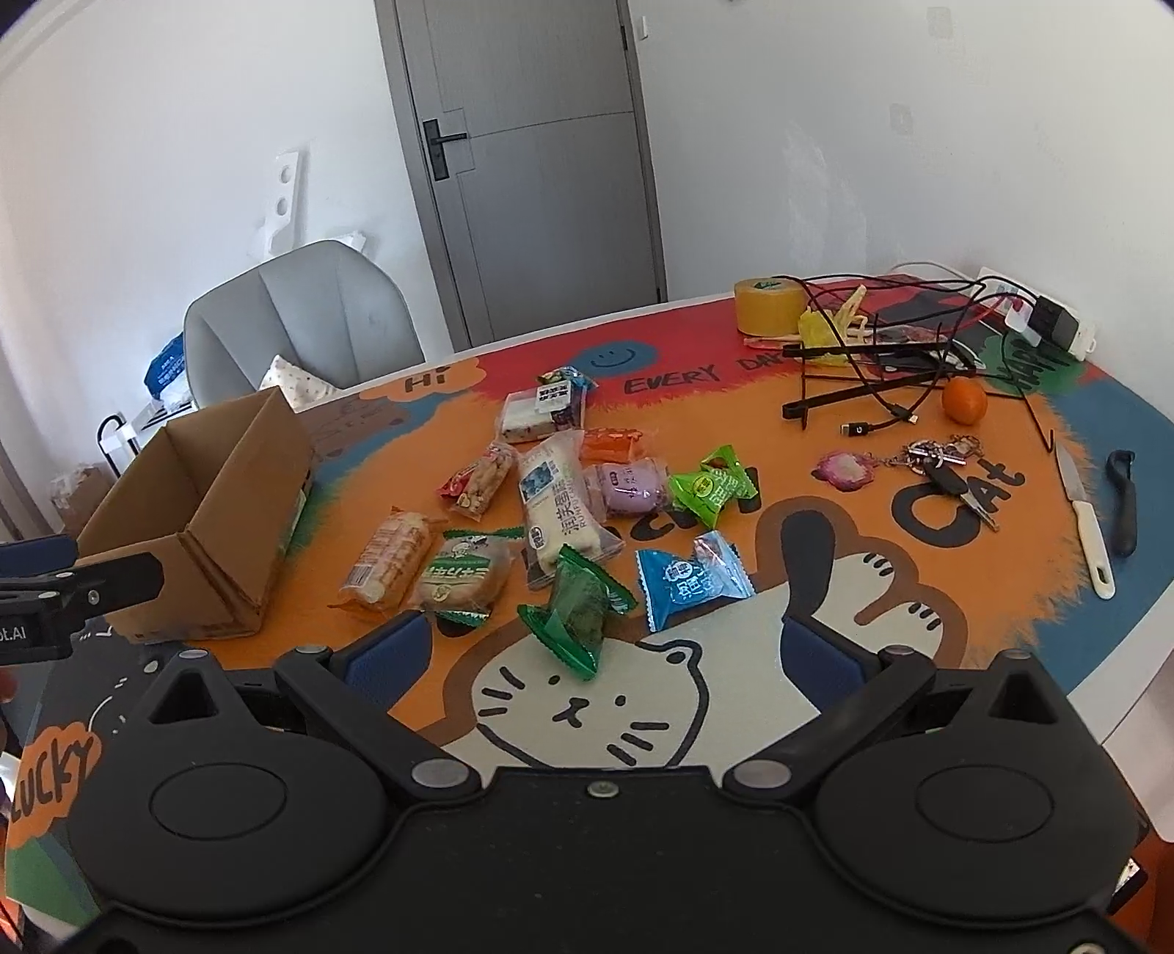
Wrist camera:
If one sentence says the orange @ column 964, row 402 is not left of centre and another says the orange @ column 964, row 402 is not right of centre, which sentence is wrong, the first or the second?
The second.
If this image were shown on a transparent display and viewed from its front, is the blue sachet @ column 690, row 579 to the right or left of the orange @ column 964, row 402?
Left.
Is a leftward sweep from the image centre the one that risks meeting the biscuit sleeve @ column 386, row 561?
Yes.
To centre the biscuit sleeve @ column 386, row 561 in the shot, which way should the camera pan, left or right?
Left.
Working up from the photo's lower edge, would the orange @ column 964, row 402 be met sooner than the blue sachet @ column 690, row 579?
No.
